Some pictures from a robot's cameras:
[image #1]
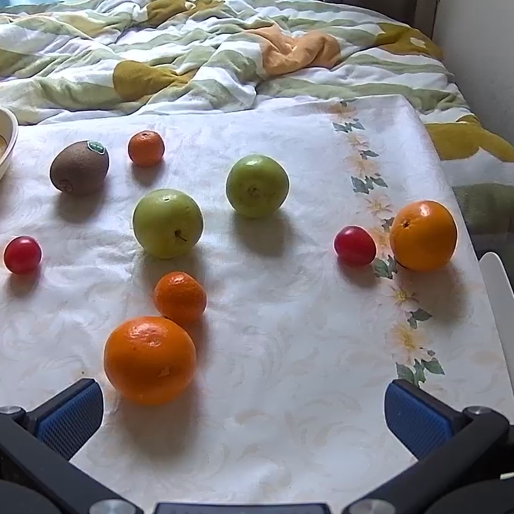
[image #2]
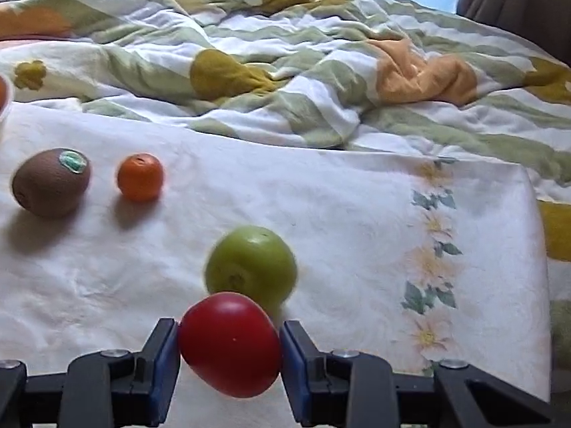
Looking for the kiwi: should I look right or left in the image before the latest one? left
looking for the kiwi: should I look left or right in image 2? left
